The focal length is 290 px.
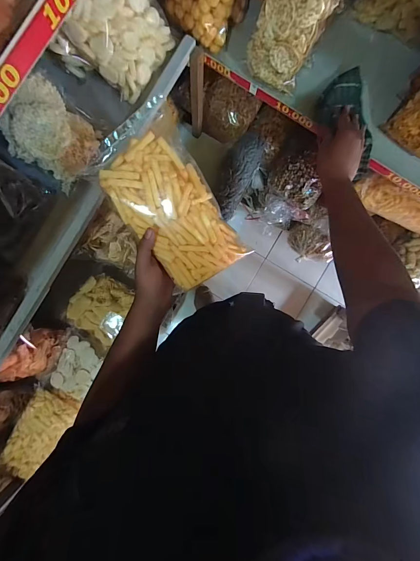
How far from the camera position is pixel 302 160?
897mm

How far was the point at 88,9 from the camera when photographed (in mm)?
447

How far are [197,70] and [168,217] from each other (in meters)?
0.413

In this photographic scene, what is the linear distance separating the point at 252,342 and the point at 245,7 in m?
0.691

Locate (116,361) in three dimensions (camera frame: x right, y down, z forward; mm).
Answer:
(-154, 132, 475)

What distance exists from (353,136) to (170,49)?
39.4cm

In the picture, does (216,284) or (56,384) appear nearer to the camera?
(56,384)

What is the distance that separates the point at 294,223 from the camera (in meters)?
1.202

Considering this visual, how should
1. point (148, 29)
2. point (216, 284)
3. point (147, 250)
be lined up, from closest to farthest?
point (147, 250)
point (148, 29)
point (216, 284)

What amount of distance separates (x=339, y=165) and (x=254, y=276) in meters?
1.010

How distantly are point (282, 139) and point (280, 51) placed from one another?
1.400 feet

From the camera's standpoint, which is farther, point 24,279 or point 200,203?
point 24,279

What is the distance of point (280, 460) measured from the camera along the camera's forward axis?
544mm

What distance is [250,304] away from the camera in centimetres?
61.0

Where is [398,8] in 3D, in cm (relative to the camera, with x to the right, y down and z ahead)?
(36.8, -53.1, 56.7)

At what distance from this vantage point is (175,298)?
1.251 meters

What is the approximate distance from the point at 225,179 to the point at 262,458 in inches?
26.62

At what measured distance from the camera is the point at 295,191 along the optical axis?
938 millimetres

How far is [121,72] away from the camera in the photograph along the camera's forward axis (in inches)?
20.71

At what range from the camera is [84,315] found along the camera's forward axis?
0.782 m

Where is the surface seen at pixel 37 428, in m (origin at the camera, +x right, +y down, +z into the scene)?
(-0.456, 0.391, 0.768)

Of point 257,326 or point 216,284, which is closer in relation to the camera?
point 257,326

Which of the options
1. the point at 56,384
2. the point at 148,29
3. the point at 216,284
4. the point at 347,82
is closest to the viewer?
the point at 148,29
